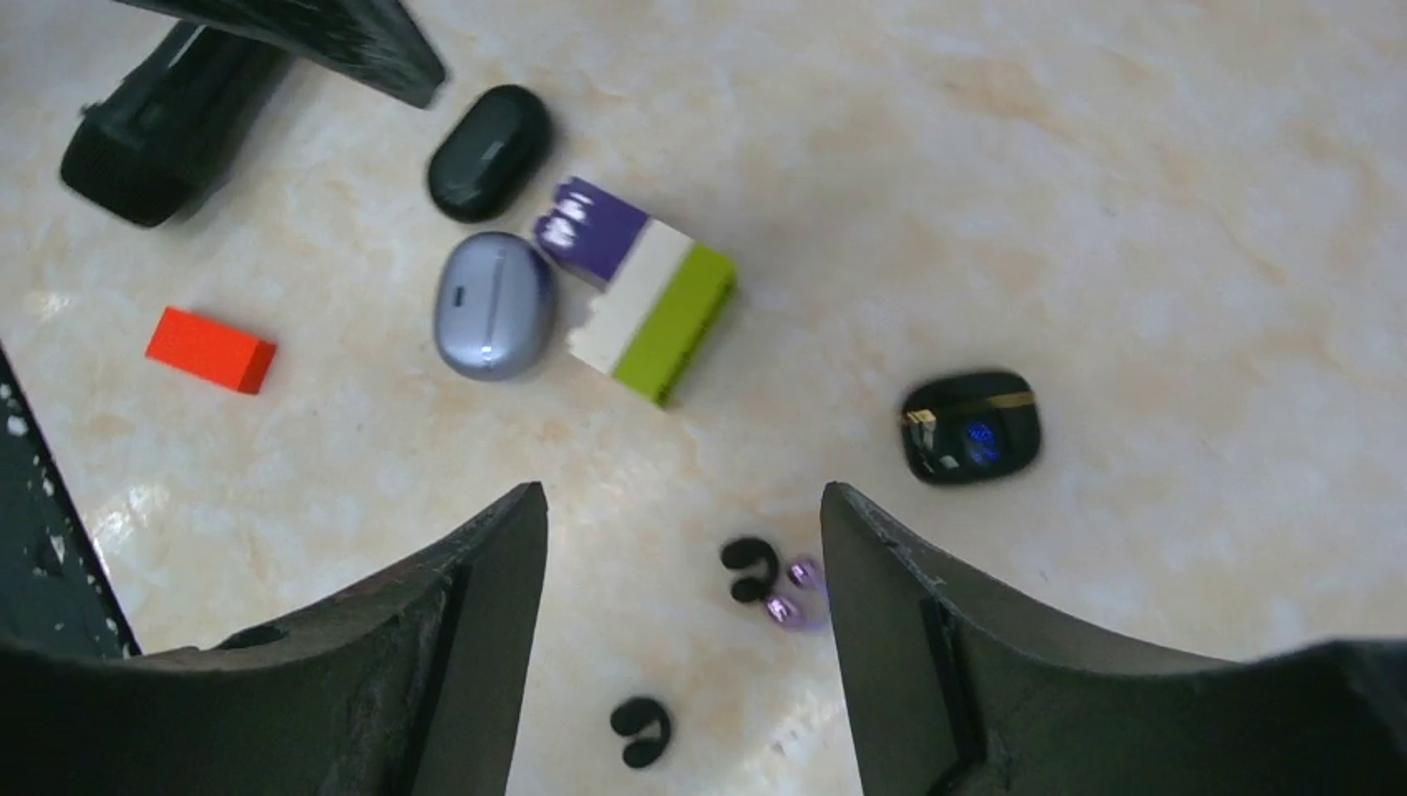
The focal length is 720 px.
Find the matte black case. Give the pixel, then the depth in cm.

(490, 151), 31 centimetres

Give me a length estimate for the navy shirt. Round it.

I'd need a view that shows the navy shirt, and this one doesn't.

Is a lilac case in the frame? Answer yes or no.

yes

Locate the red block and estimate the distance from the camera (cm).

(209, 350), 32 centimetres

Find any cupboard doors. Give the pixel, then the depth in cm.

I'd need a view that shows the cupboard doors, and this one doesn't.

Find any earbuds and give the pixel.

(750, 567)

